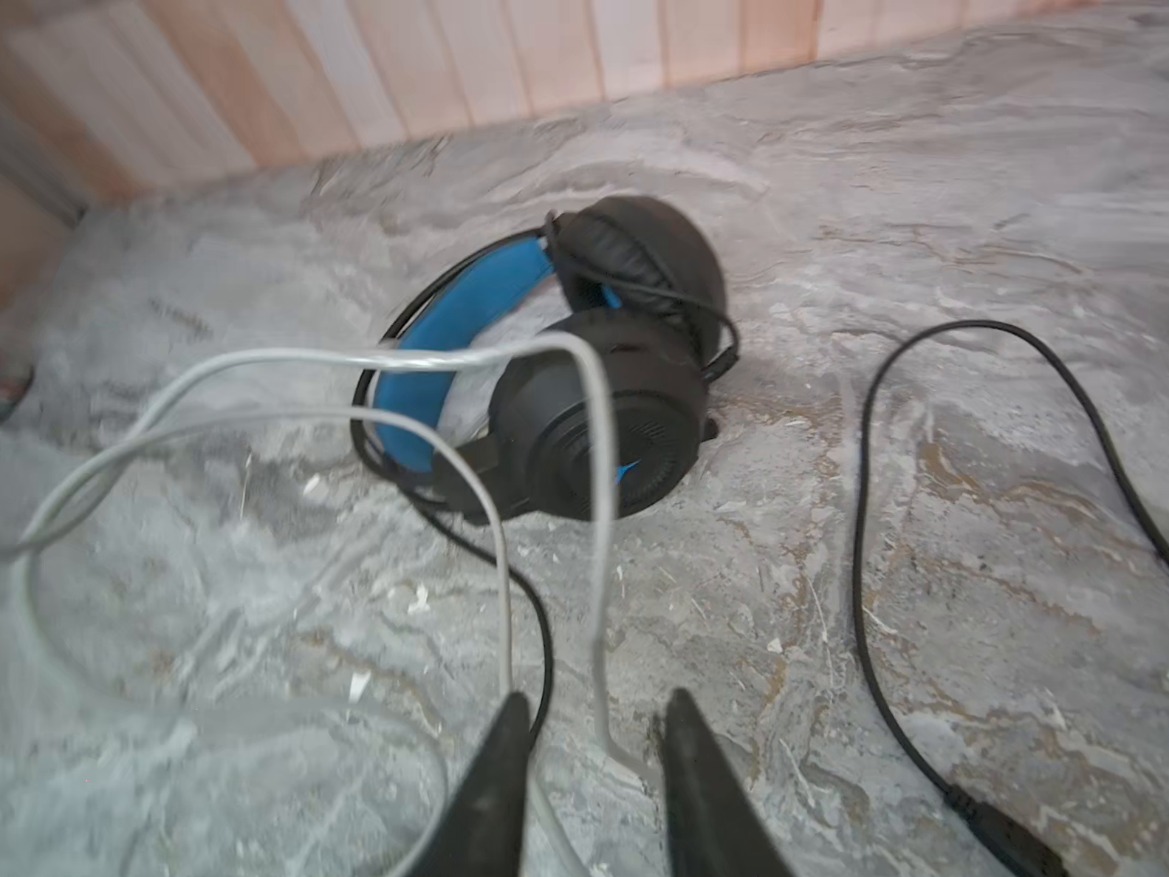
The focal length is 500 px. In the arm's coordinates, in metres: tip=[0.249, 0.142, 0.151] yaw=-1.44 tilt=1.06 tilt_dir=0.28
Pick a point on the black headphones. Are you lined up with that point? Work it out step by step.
Black headphones: at (549, 407)
Where the gripper would land if lowered straight down: (674, 748)
Error right in the picture ≈ -0.030 m
Error up in the picture ≈ 0.109 m
Picture right, in the arm's axes = (cos(yaw), sin(yaw)) = (cos(-1.44), sin(-1.44)) = (0.130, -0.991)
Picture up, in the arm's axes = (-sin(yaw), cos(yaw)) = (0.991, 0.130)
Move = error right × picture right + error up × picture up = -0.030 × (0.130, -0.991) + 0.109 × (0.991, 0.130) = (0.104, 0.044) m
Goal = tip + move = (0.249, 0.142) + (0.104, 0.044) = (0.353, 0.186) m
Distance to move = √(0.104² + 0.044²) = 0.113 m
Lined up (within 0.02 m)? 0.113 ≥ 0.02, so no
